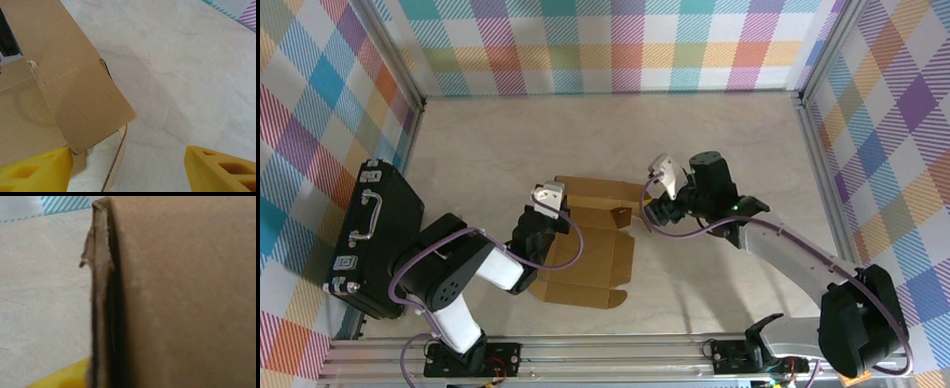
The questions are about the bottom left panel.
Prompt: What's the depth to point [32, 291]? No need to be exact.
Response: 11 inches

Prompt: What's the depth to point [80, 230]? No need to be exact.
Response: 15 inches

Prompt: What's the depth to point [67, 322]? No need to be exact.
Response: 9 inches

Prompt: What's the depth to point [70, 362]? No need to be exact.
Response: 8 inches

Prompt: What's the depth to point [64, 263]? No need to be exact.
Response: 12 inches

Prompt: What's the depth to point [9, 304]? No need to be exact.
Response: 10 inches

